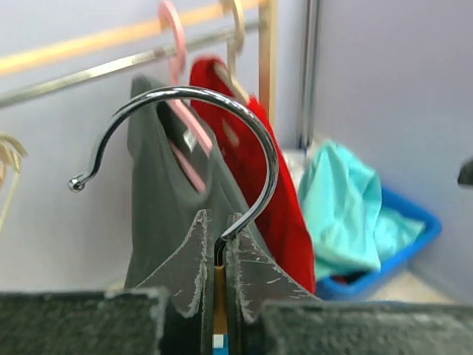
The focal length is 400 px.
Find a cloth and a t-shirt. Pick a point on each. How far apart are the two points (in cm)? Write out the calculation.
Cloth: pixel (356, 232), depth ~ 73.6 cm
T-shirt: pixel (153, 239), depth ~ 74.6 cm
Difference across the image ~ 37.9 cm
Depth difference = 74.6 - 73.6 = 1.0 cm
Total distance = sqrt(difference across the image**2 + depth difference**2) = sqrt(37.9**2 + 1.0**2) = 37.9 cm
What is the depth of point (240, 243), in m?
0.11
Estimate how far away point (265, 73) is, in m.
0.56
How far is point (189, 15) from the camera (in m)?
0.44
